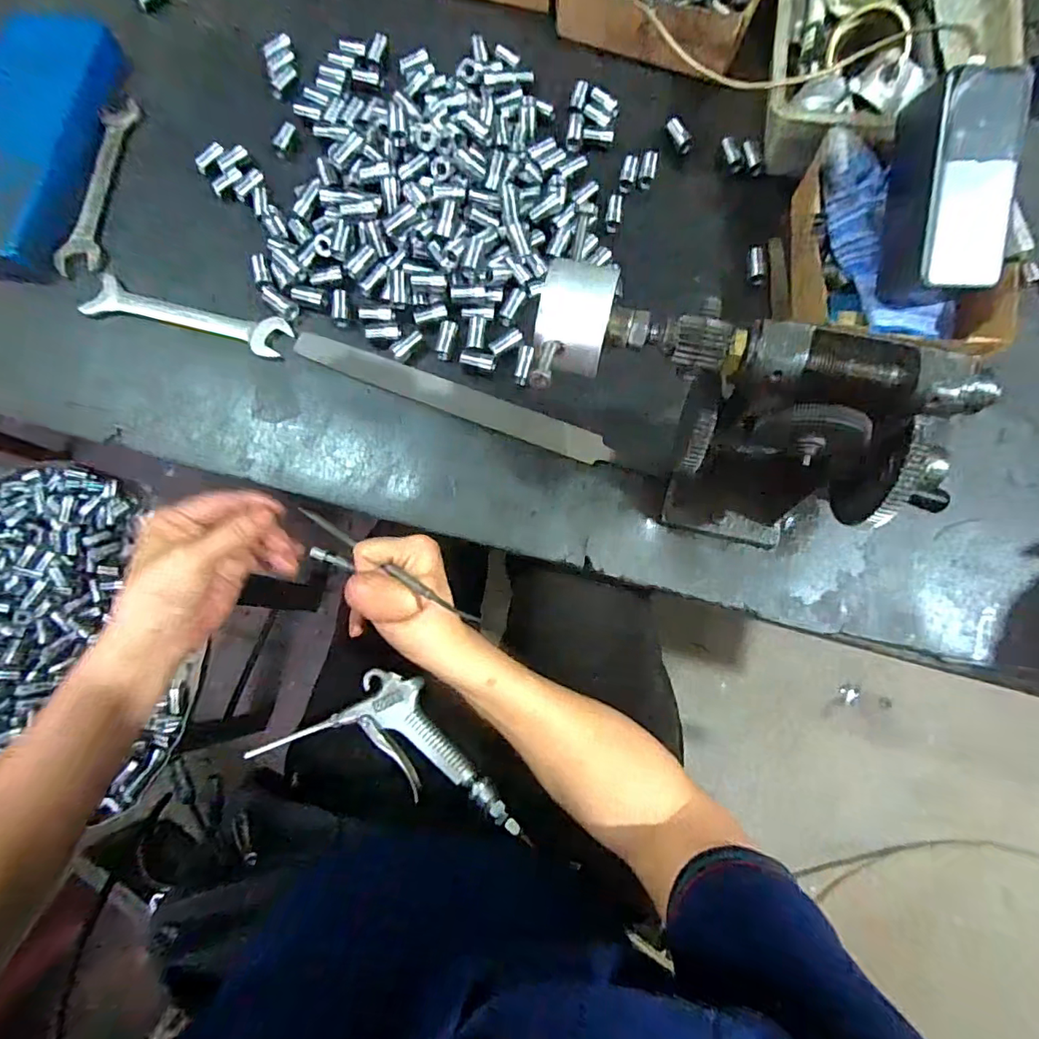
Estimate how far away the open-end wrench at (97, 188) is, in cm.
45.1
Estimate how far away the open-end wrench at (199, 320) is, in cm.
42.0
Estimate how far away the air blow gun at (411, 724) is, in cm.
45.2
